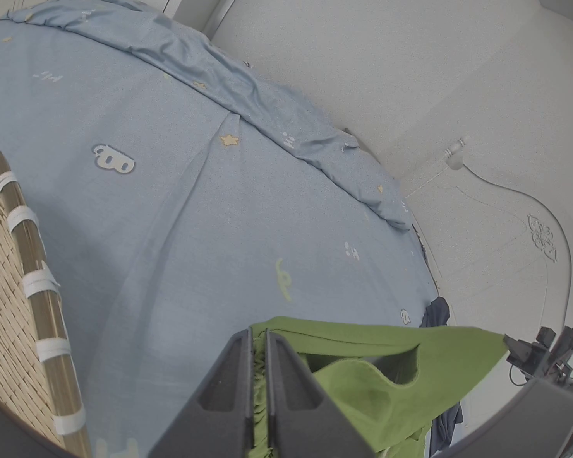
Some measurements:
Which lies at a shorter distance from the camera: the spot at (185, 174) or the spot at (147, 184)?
The spot at (147, 184).
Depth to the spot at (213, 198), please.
22.0 centimeters.
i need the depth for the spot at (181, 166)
21.1 centimeters.
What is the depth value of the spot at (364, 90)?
121.6 centimeters.
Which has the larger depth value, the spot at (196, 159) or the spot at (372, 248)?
The spot at (372, 248).
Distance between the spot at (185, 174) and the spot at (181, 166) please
1.4 centimeters.
